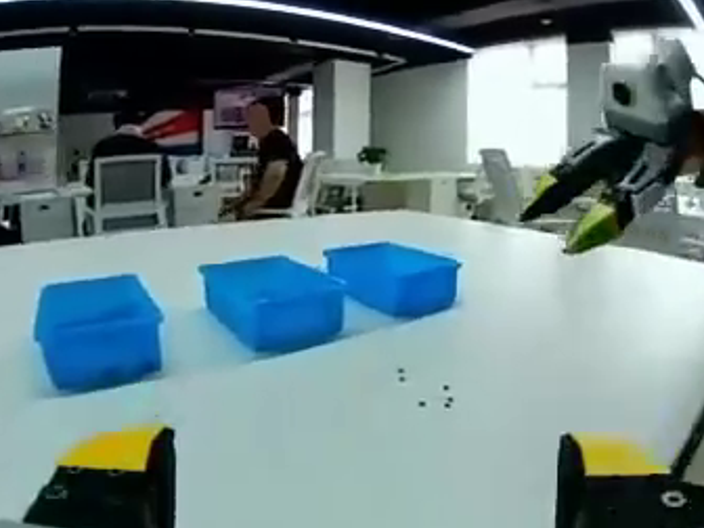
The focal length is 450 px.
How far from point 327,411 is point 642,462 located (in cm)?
25.5

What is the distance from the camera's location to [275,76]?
5.00 metres

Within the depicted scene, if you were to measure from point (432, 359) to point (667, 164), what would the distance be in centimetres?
27.4

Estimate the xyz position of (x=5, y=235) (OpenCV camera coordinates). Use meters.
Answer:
(-2.171, -0.137, 2.142)

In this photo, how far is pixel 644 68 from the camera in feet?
0.84

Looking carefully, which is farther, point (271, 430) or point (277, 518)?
point (271, 430)

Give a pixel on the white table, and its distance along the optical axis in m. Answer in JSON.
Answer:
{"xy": [344, 512], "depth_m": 0.218}

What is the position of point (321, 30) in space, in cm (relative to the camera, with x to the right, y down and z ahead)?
(-35.3, -266.7, 456.3)

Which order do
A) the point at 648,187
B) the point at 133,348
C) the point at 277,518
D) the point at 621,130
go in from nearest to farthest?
the point at 277,518 < the point at 648,187 < the point at 621,130 < the point at 133,348

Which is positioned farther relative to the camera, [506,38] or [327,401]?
[506,38]

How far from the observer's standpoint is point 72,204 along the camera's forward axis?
2.66m

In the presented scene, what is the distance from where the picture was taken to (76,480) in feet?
0.24

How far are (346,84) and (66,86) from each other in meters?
3.41

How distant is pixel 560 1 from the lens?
327.6 cm

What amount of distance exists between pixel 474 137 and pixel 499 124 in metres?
0.34

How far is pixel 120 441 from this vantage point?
9.6 cm

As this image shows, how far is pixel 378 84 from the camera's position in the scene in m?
5.26

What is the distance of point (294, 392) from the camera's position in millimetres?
349
